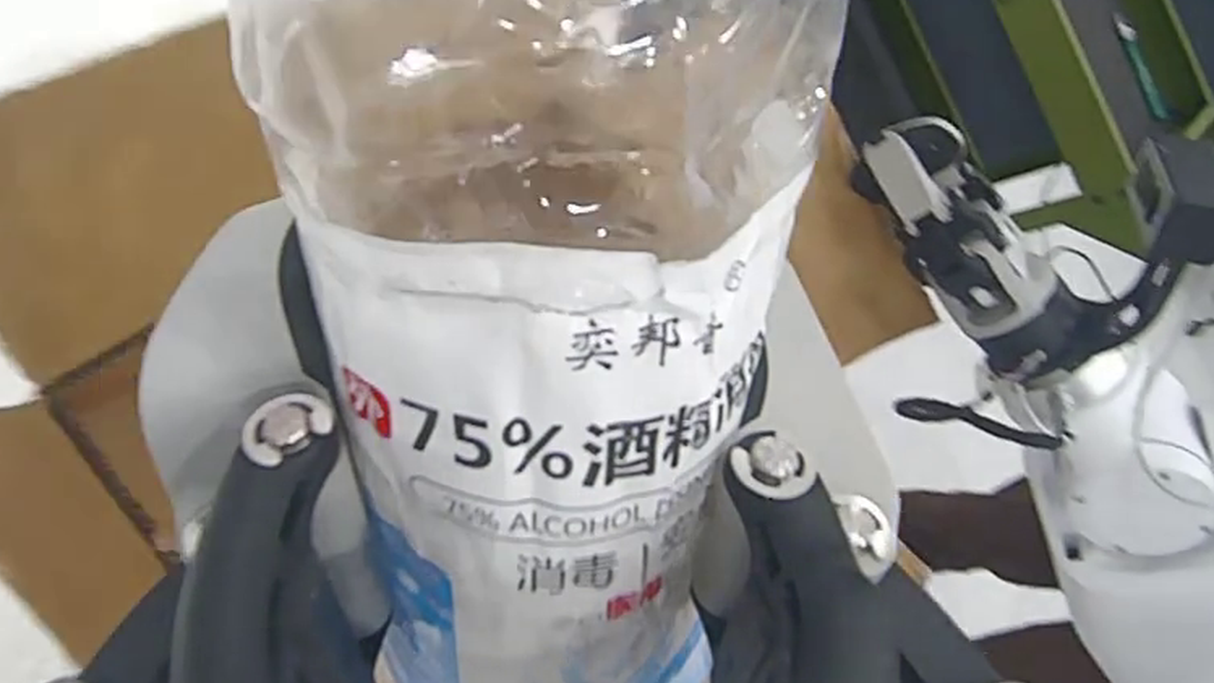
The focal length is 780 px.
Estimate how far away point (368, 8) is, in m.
0.068
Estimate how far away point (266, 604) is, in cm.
7.3
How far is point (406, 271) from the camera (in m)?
0.074
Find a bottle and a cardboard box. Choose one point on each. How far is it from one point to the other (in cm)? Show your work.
Bottle: at (537, 30), depth ≈ 6.6 cm
Cardboard box: at (68, 201), depth ≈ 24.6 cm
Offset across the image ≈ 15.2 cm
Depth offset = 24.6 − 6.6 = 18.0 cm
Distance = √(offset across the image² + depth offset²) = √(15.2² + 18.0²) = 23.6 cm
